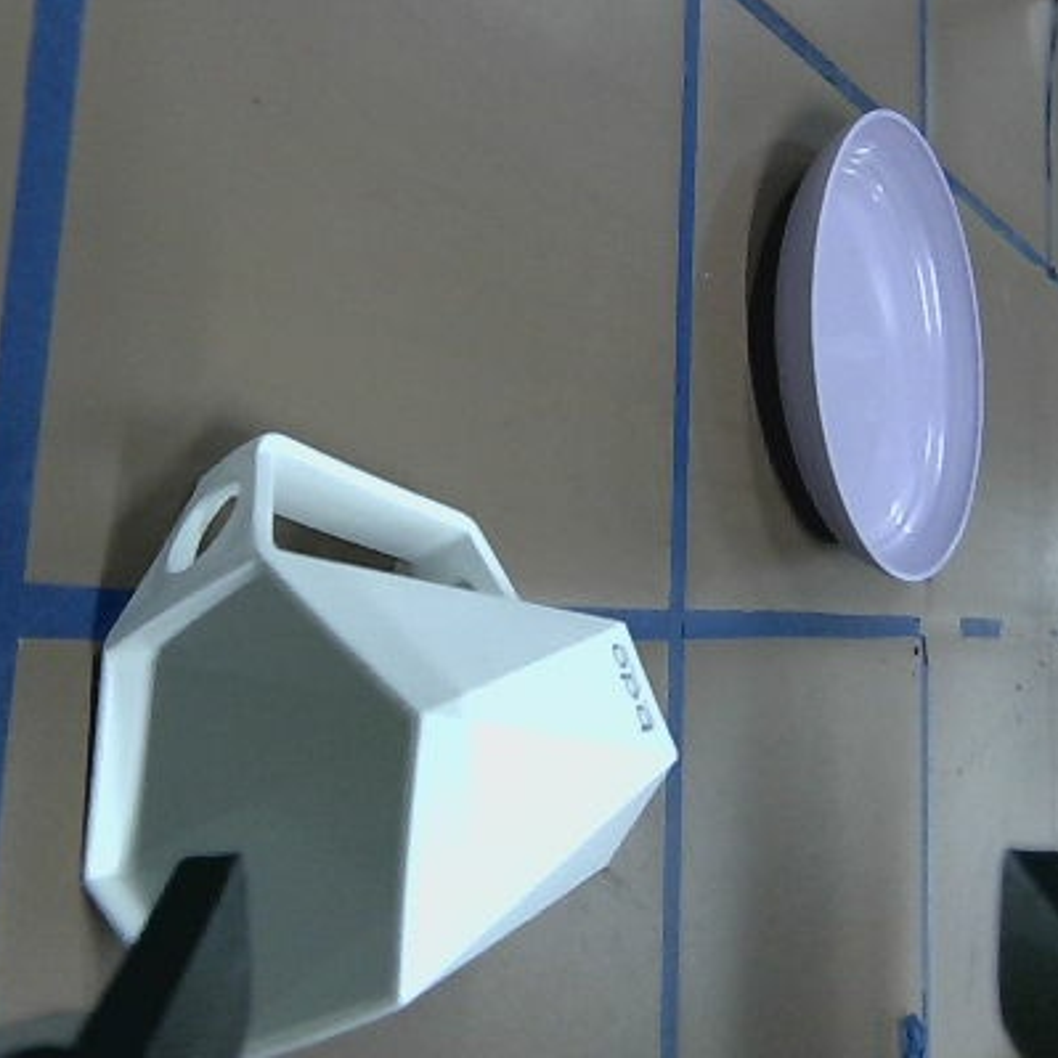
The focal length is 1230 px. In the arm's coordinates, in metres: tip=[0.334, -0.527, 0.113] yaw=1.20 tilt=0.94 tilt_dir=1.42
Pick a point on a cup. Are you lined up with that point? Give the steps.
Cup: at (380, 823)
Spot straight below the gripper: (328, 808)
Gap right in the image ≈ 0.003 m
Gap up in the image ≈ -0.001 m
Image right, in the arm's axes = (cos(yaw), sin(yaw)) = (cos(1.20), sin(1.20)) = (0.362, 0.932)
Image up, in the arm's axes = (-sin(yaw), cos(yaw)) = (-0.932, 0.362)
Move = gap right × image right + gap up × image up = 0.003 × (0.362, 0.932) + (-0.001) × (-0.932, 0.362) = (0.002, 0.002) m
New position = tip + move = (0.334, -0.527) + (0.002, 0.002) = (0.336, -0.525) m
Distance to move = √(0.002² + 0.002²) = 0.003 m
Lined up (within 0.02 m)? 0.003 < 0.02, so yes
